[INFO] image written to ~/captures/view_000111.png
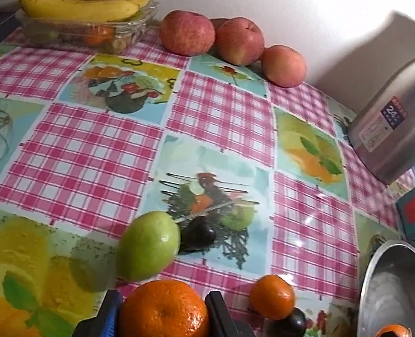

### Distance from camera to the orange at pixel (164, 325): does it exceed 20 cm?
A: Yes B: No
B

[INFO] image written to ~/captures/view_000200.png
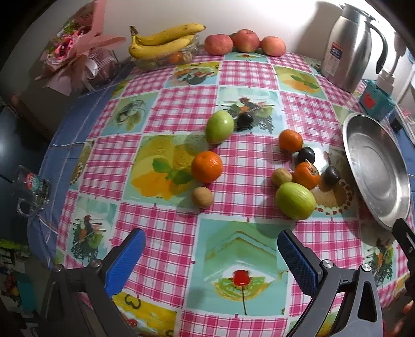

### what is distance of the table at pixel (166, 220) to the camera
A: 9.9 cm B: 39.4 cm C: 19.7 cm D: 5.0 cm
C

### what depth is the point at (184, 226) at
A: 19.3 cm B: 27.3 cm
A

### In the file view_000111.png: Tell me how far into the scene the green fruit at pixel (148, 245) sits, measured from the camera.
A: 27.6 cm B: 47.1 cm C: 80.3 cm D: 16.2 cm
D

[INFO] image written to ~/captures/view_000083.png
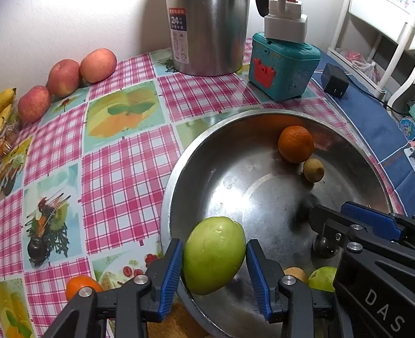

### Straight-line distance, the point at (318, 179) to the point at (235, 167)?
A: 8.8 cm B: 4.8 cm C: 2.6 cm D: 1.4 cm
A

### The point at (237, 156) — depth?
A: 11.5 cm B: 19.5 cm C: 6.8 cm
B

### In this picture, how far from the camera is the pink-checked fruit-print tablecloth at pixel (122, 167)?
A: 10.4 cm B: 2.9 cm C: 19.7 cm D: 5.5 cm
C

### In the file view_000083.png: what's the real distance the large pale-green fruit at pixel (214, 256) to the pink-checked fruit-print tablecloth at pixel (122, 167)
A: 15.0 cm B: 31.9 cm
A

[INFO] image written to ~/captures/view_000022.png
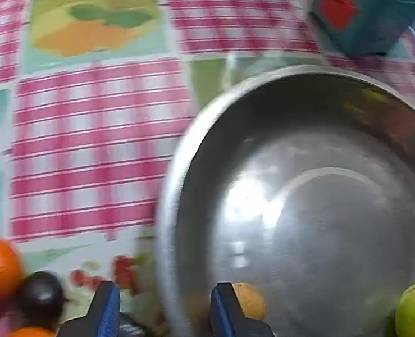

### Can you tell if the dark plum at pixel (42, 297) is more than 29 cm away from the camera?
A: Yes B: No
B

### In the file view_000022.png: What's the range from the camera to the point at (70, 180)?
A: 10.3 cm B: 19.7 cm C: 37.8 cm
B

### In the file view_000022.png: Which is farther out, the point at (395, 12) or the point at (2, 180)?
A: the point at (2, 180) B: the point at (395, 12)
B

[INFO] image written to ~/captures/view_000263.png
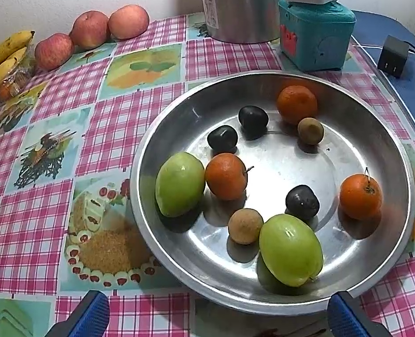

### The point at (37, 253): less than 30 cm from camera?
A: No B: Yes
B

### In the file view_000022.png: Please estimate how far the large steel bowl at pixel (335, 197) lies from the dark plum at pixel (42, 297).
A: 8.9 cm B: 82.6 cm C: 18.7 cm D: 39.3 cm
C

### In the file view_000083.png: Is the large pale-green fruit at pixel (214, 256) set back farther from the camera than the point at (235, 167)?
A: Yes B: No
B

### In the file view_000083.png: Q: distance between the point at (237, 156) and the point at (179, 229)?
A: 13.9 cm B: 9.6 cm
B

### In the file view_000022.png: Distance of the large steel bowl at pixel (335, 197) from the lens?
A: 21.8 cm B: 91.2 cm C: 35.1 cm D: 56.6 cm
A

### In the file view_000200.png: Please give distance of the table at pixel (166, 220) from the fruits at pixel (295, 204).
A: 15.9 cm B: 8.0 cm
A

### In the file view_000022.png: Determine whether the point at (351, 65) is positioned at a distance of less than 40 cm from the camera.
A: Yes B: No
A

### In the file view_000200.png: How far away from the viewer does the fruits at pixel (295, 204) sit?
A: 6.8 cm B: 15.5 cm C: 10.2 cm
B

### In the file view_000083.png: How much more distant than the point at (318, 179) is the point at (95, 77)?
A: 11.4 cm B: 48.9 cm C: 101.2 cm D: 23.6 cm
A

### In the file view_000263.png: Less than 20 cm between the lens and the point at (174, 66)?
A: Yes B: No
B

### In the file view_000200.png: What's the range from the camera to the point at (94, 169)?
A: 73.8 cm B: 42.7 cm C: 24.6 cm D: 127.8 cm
C

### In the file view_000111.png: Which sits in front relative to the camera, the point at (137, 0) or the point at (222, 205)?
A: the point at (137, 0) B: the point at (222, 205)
B

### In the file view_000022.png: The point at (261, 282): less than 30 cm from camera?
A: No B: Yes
B

